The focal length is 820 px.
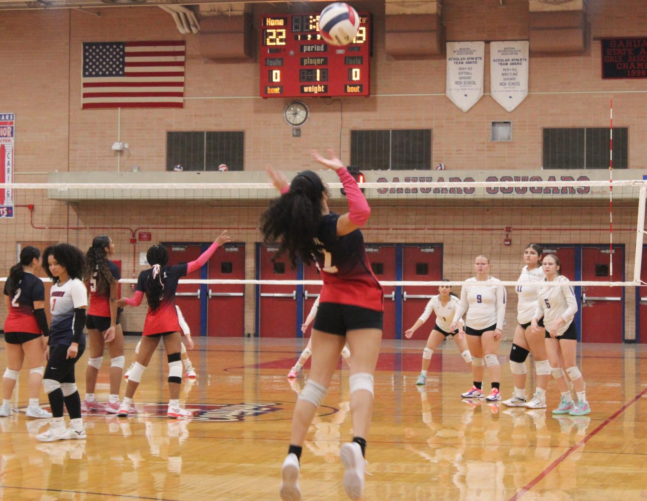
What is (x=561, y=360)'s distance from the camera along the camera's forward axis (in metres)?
9.22

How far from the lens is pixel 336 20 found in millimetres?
10820

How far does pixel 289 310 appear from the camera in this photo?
21.1 m

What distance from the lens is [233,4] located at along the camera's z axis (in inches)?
800

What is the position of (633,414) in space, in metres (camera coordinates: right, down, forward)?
(3.38, 1.78, 8.98)

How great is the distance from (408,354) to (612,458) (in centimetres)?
992

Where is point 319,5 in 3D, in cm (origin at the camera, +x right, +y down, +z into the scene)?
(-9, -598, 2006)

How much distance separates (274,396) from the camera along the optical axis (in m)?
10.3

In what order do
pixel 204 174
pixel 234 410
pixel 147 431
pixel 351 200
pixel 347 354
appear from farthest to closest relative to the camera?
pixel 204 174, pixel 347 354, pixel 234 410, pixel 147 431, pixel 351 200

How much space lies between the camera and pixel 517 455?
6668 mm

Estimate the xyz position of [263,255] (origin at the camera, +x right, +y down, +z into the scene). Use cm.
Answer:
(-154, 14, 2108)

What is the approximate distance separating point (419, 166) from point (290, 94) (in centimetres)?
360

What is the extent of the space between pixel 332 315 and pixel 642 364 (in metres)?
11.7

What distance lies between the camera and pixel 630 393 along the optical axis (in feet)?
35.3

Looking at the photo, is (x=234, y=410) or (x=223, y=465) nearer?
(x=223, y=465)

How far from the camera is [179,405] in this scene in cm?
908

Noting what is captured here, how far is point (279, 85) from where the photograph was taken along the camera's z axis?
20.2 meters

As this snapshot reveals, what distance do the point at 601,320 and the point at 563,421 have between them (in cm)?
1203

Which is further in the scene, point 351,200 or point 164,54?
point 164,54

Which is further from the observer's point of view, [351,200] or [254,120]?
[254,120]

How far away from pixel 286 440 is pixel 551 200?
13553 mm

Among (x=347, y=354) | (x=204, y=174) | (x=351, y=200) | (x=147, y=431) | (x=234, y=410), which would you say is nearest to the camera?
(x=351, y=200)

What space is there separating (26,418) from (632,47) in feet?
54.2
